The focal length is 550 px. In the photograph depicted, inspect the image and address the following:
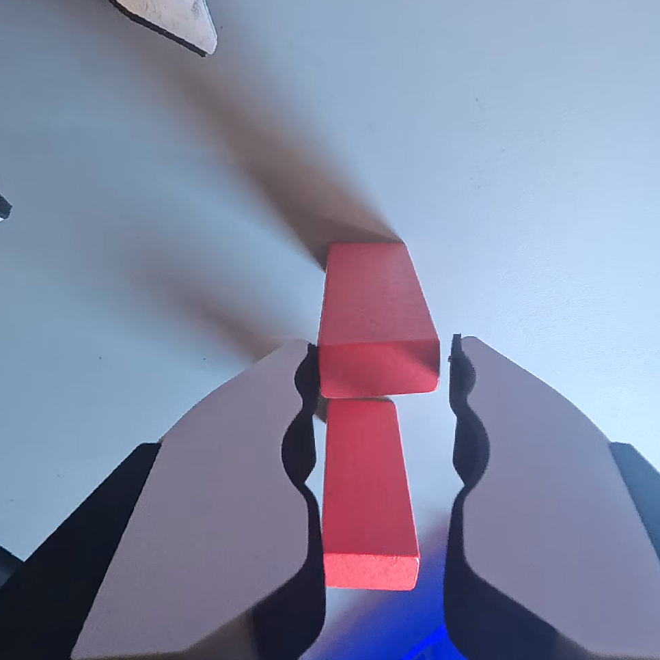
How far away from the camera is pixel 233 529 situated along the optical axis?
7.7cm

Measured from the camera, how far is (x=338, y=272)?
0.585 feet

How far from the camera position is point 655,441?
242 mm

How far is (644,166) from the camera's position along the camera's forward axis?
196 millimetres

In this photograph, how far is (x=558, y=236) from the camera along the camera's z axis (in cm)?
20.7

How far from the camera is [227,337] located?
0.751ft

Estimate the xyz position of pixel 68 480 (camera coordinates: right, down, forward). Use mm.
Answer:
(-117, 71, 259)

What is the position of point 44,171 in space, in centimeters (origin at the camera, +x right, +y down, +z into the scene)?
(-9.6, -5.2, 20.7)

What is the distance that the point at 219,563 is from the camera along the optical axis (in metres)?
0.07

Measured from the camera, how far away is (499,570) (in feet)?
0.22

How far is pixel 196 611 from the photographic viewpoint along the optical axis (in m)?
0.07
